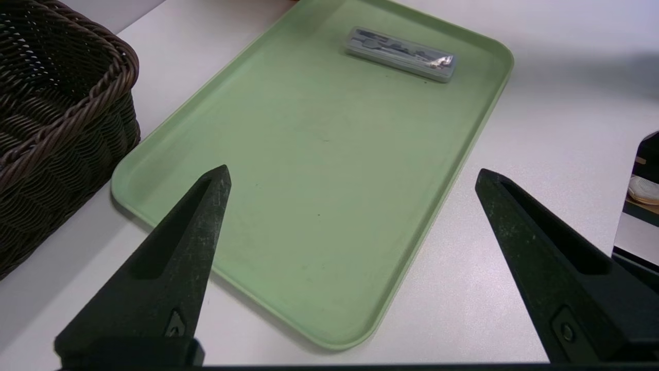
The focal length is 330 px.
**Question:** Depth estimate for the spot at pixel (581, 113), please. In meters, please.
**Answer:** 0.347 metres

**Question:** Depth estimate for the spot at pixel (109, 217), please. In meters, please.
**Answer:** 0.295 metres

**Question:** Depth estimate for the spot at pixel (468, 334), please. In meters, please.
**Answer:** 0.248 metres

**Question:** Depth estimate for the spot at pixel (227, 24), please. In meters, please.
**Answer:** 0.418 metres

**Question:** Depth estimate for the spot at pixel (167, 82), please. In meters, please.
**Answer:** 0.372 metres

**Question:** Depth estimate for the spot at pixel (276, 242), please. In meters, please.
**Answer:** 0.281 metres

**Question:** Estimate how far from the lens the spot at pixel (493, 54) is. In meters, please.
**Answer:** 0.388 metres

